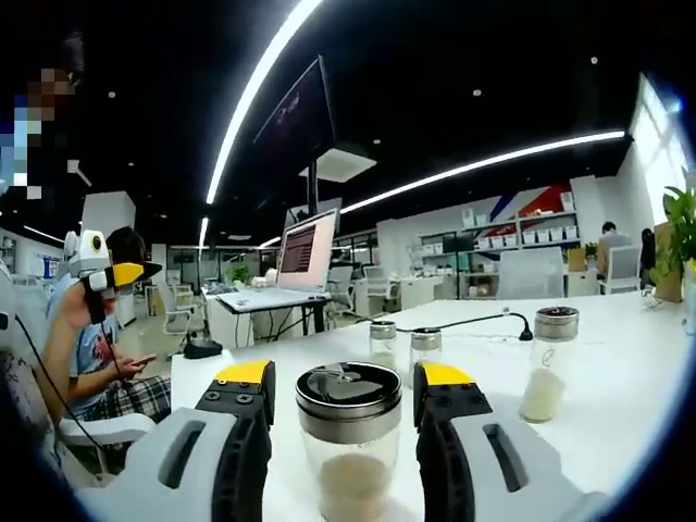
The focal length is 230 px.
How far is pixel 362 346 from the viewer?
519 millimetres

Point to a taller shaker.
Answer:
(548,364)

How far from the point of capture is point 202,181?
3.624 m

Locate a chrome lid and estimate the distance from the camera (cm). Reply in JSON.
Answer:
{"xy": [350, 423], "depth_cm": 8.5}

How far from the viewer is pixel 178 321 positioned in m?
2.090

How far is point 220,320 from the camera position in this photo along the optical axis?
183.7 centimetres

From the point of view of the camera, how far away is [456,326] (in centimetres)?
59.5

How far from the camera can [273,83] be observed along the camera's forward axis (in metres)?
1.812

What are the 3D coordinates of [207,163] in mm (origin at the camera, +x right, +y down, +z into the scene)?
(-2312, -1609, 3112)

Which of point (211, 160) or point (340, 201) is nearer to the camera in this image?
point (340, 201)

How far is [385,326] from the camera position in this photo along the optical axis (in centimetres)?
35.9

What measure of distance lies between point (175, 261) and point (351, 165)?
4606 mm

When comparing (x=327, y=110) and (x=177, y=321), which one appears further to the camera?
(x=177, y=321)

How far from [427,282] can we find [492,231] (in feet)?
8.307

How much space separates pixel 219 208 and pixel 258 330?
151.01 inches

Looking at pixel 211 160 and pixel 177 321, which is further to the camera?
pixel 211 160

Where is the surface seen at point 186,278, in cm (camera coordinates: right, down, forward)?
(-379.9, 46.8, 455.4)

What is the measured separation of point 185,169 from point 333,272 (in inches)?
124.84

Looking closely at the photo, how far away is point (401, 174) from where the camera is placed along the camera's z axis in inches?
160.96
